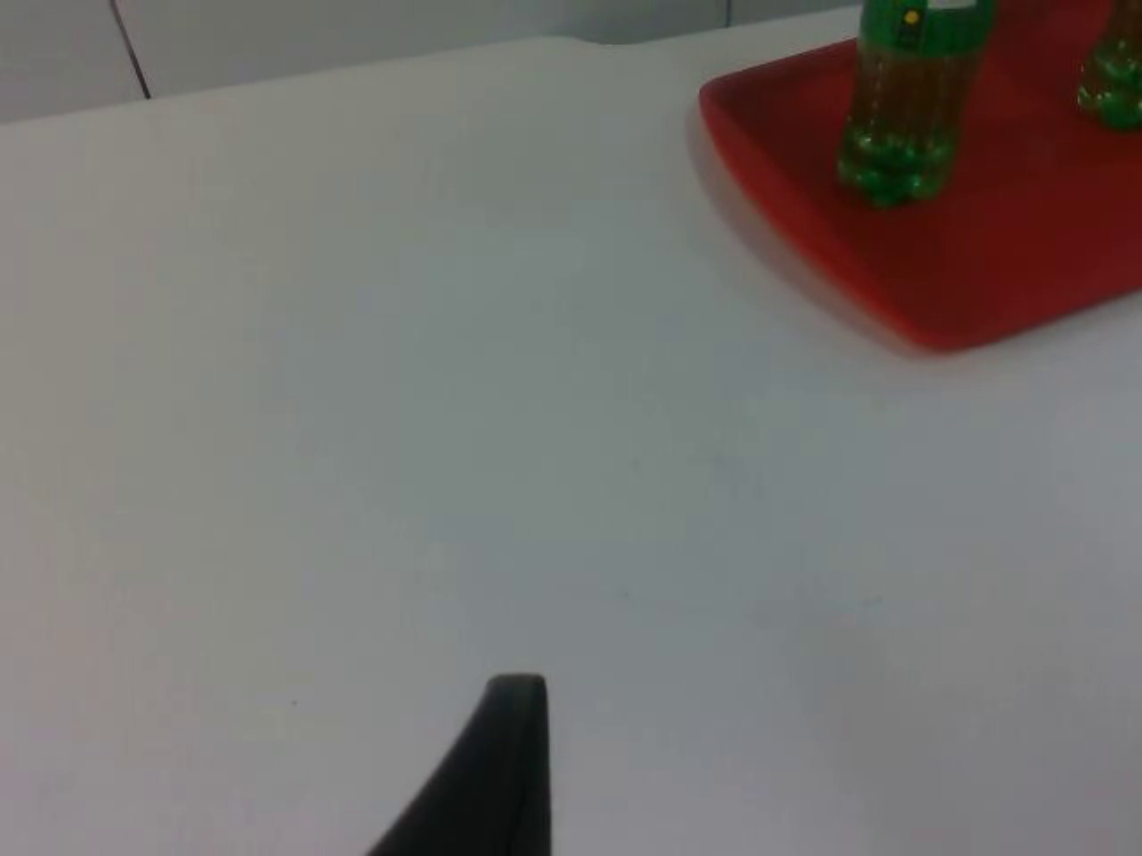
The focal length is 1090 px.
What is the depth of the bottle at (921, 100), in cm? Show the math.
True size: about 5.5 cm
Opposite edges: (855, 89), (963, 107)
Size in pixels = sqrt((963 - 855)^2 + (107 - 89)^2) = 109 px
Distance from the camera = focal length * true size / size in pixels = 1090 * 5.5 / 109 = 55.0 cm
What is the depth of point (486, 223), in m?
0.621
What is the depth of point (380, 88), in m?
0.715
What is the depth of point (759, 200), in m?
0.605
